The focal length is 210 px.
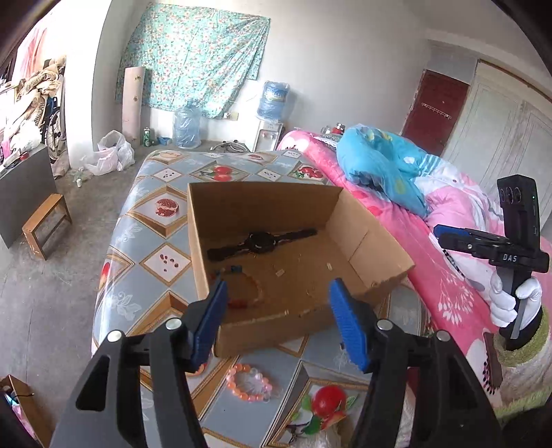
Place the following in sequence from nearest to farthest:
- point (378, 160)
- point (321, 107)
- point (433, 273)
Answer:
point (433, 273) < point (378, 160) < point (321, 107)

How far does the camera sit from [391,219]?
1.692 feet

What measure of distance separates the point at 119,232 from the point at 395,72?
3.101 meters

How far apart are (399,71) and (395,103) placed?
486mm

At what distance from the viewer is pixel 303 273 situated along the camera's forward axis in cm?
34.5

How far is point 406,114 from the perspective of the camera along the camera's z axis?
7.572ft

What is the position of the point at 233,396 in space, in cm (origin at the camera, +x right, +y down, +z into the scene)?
(-4.8, 18.1, 18.0)

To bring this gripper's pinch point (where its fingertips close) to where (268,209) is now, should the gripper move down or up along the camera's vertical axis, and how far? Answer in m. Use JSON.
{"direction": "up", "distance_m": 0.074}

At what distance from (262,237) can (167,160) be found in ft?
1.279

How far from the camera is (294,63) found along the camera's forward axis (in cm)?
157.5

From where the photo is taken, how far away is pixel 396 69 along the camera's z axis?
1763mm

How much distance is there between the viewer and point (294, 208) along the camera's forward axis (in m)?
0.383

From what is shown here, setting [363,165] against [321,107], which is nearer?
[363,165]

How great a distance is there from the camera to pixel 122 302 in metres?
0.214

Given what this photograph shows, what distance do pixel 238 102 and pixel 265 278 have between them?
1957 mm

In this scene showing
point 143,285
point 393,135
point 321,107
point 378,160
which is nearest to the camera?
point 143,285

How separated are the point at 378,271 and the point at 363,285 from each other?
0.147ft

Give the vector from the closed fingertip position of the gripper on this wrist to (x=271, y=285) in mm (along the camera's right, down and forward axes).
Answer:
(-7, 44, 181)

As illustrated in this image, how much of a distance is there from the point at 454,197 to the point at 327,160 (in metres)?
0.482

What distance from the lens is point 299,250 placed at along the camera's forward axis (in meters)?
0.387

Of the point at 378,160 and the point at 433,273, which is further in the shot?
the point at 378,160

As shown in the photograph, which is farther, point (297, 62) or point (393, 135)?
point (297, 62)

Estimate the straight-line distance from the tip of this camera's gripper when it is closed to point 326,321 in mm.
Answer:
138

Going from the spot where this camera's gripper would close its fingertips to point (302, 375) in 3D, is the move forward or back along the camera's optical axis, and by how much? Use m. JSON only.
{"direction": "forward", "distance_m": 0.087}

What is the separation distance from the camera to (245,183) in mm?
310

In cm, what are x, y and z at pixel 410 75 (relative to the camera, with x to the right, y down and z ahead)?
(182.0, -213.6, 183.7)

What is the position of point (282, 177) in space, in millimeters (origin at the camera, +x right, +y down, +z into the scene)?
(19, -159, 599)
